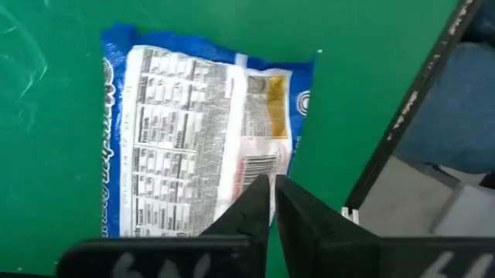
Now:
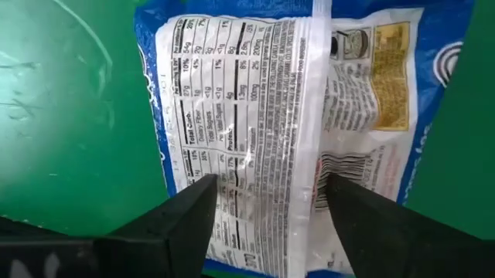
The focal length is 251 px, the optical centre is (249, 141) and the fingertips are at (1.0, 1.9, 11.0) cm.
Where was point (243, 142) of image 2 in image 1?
[188, 142]
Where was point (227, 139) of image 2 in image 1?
[175, 139]
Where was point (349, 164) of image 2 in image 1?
[259, 159]
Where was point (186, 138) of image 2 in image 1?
[140, 138]
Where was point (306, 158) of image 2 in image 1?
[233, 153]
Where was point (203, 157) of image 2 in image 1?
[150, 155]
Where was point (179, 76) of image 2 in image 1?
[145, 89]
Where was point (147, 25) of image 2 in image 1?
[118, 47]
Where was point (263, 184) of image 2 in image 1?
[201, 173]
